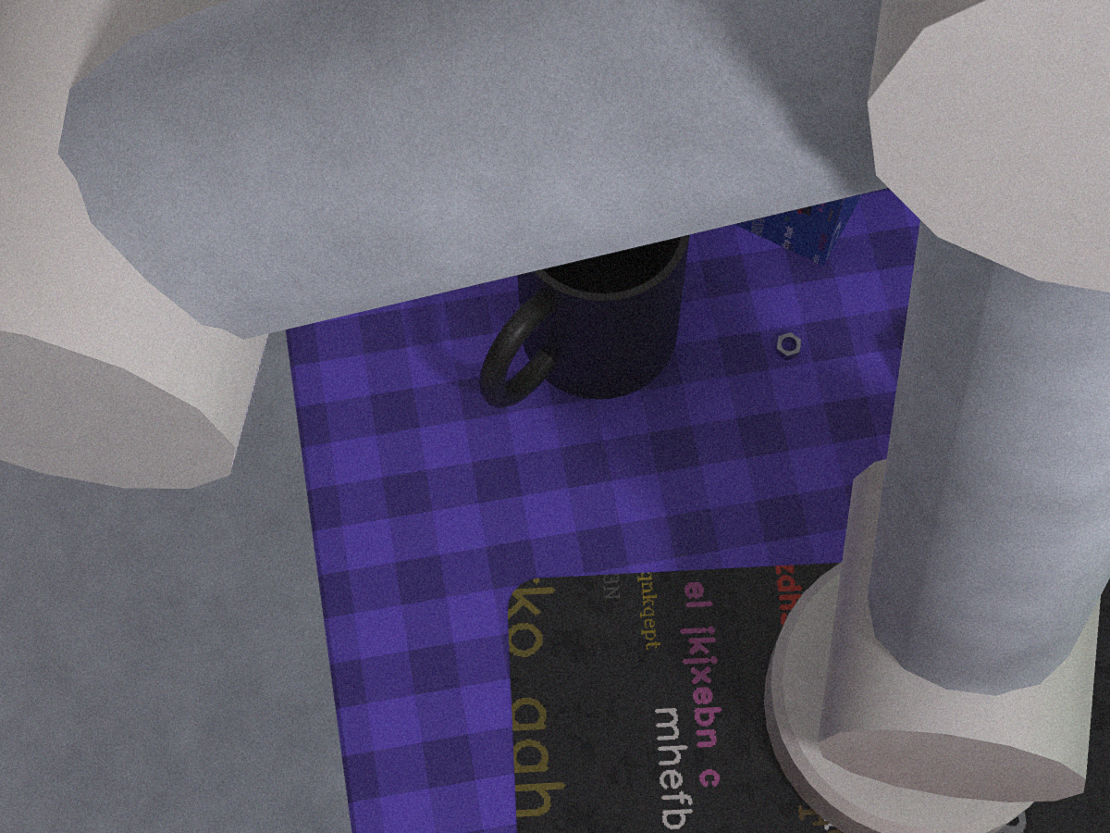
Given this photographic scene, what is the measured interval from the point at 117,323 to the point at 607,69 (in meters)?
0.119

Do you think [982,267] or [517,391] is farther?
[517,391]

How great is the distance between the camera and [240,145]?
1.091ft

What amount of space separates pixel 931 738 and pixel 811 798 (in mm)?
130

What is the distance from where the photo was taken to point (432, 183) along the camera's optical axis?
31.5cm

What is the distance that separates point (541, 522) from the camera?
0.746 meters

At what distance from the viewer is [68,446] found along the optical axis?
1.320 ft

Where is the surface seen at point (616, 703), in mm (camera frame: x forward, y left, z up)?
(716, -24, -112)

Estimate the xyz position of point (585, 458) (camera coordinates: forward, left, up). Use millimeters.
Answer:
(756, -13, -17)

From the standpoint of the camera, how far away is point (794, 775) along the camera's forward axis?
68.7 centimetres

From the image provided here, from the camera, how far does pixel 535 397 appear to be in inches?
30.17

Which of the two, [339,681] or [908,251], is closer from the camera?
[339,681]

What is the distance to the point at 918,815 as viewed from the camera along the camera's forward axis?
664 millimetres

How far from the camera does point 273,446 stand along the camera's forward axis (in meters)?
1.549

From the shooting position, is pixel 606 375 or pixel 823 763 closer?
pixel 823 763

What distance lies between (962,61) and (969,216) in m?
0.040

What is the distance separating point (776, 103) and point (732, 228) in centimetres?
52.1
